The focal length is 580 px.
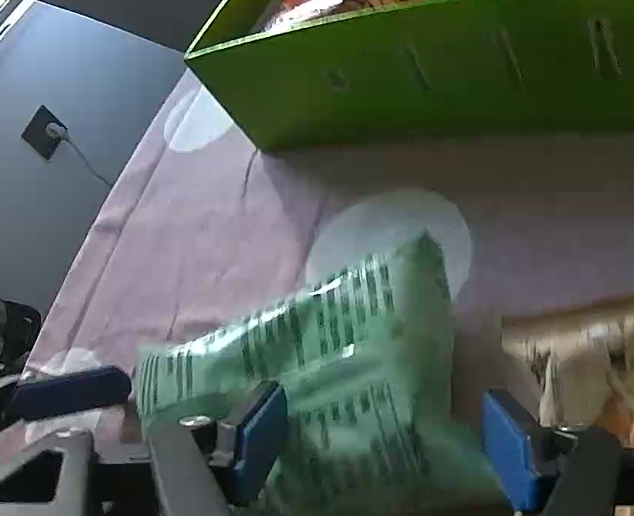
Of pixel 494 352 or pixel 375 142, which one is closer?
pixel 494 352

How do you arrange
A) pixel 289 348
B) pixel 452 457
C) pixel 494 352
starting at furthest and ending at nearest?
1. pixel 494 352
2. pixel 289 348
3. pixel 452 457

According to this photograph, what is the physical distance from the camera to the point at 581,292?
0.555 ft

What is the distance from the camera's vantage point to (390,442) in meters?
0.123

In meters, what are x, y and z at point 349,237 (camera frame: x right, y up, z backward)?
(0.013, 0.008, -0.232)

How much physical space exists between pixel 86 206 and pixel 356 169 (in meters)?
1.028

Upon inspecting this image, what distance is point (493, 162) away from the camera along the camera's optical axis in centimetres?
21.6

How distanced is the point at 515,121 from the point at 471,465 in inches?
5.51

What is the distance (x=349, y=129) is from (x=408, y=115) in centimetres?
3.2

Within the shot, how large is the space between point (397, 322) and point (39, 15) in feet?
3.894

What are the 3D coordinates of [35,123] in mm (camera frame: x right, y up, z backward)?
(-570, 265, -1037)

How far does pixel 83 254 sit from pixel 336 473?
26.1cm

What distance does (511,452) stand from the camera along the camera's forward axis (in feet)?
0.315

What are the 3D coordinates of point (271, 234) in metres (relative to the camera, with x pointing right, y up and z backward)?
(-0.020, 0.010, -0.257)

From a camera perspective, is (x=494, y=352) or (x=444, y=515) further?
(x=494, y=352)

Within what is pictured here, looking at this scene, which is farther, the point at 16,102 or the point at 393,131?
the point at 16,102

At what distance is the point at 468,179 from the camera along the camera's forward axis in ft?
0.713

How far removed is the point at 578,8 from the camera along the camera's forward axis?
0.153 meters

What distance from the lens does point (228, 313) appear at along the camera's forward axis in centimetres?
24.5

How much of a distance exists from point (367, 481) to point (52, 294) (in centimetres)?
109.7

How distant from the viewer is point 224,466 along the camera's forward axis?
3.64 inches

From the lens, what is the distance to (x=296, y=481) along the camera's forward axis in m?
0.131

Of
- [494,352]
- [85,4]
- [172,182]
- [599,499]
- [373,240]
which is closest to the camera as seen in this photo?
[599,499]
